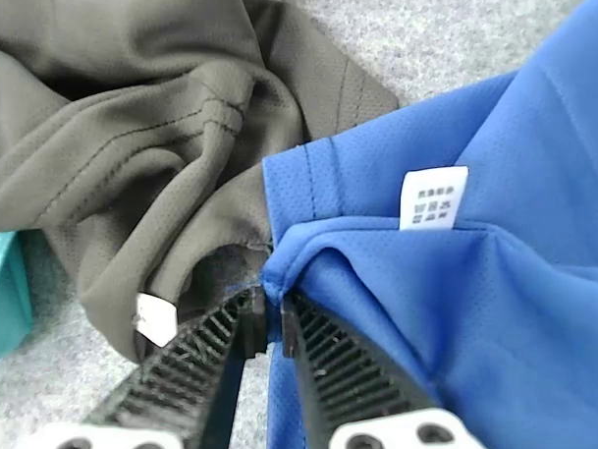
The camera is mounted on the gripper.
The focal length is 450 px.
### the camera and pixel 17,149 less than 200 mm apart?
yes

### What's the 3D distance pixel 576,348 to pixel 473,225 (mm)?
34 mm

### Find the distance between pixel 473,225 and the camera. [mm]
108 mm

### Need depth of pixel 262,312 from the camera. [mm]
108 mm

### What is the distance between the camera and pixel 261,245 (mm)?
122 mm

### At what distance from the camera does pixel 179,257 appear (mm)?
113 mm

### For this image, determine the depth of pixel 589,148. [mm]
111 mm

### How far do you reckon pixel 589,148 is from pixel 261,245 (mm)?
86 mm

